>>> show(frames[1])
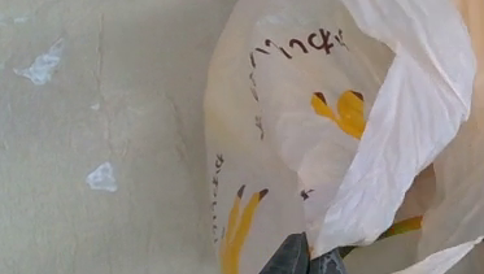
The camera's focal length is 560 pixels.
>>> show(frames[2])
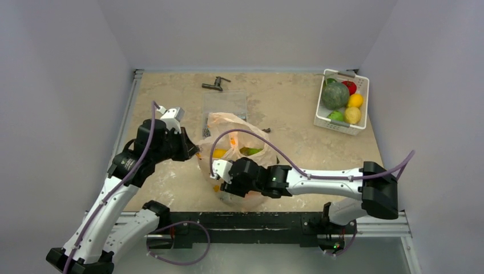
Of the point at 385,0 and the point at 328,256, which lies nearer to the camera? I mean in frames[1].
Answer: The point at 328,256
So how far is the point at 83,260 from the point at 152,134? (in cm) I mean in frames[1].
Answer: ~8.2 cm
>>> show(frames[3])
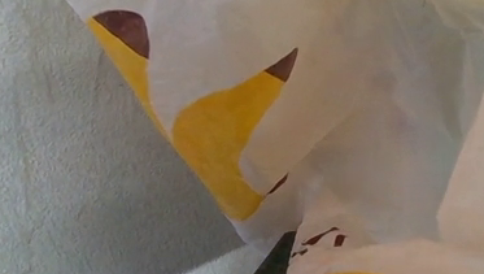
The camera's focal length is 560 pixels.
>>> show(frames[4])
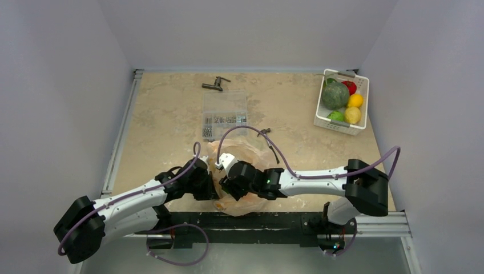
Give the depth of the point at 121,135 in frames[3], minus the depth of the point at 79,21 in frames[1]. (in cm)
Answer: -21.6 cm
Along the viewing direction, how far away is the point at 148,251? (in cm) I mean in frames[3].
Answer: ~14.4 cm
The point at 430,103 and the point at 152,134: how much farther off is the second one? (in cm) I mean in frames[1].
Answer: ~19.4 cm
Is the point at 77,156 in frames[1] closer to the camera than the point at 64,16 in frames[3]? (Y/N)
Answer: N
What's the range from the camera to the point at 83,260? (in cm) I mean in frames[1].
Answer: ~33.7 cm
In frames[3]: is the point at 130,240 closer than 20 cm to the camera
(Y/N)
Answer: Y
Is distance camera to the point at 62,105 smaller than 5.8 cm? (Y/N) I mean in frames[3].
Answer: N
